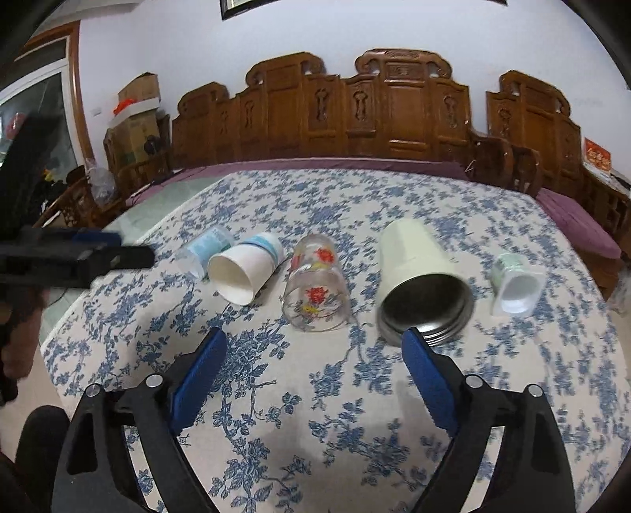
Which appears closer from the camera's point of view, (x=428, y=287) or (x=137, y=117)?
(x=428, y=287)

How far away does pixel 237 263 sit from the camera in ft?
0.819

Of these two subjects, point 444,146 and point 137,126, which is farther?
point 137,126

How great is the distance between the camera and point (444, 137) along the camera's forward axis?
3.212ft

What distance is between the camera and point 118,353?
0.227 meters

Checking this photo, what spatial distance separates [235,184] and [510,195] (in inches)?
30.93

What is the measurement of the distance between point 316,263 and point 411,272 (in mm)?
94

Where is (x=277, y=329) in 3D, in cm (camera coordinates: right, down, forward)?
(-3.9, 6.7, 25.1)

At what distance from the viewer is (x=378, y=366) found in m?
0.204

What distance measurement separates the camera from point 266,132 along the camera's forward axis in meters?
1.311

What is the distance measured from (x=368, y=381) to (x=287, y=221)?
31.9 cm

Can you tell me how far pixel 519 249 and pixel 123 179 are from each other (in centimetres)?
209.5

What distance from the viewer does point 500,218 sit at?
38.6cm

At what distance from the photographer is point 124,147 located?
1.313m

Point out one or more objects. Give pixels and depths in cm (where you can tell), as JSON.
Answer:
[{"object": "tablecloth", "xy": [315, 394], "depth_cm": 19.0}, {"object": "clear plastic cup", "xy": [205, 249]}, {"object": "blue band", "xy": [262, 244]}, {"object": "cream metal-lined tumbler", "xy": [422, 276], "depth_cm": 16.5}]

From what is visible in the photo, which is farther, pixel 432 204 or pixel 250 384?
pixel 432 204

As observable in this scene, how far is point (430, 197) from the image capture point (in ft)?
1.552

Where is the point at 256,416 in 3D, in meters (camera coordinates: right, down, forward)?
(-0.049, 0.129, 0.176)
